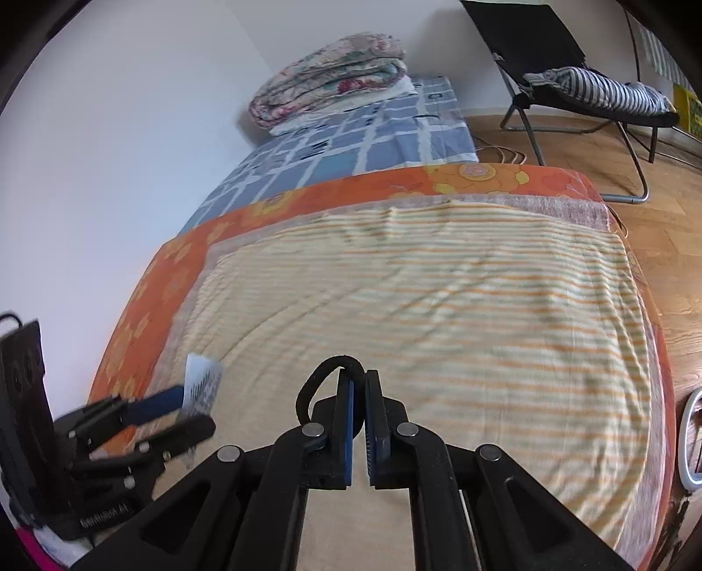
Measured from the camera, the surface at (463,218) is 11 inches away.
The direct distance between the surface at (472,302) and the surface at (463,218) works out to 5 inches.
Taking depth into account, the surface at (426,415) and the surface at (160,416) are 8 inches apart.
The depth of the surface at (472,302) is 9 inches.
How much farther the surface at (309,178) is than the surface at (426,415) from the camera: 16 inches.
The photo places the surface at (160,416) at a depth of 6 inches.
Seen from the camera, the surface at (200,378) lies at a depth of 7 inches.
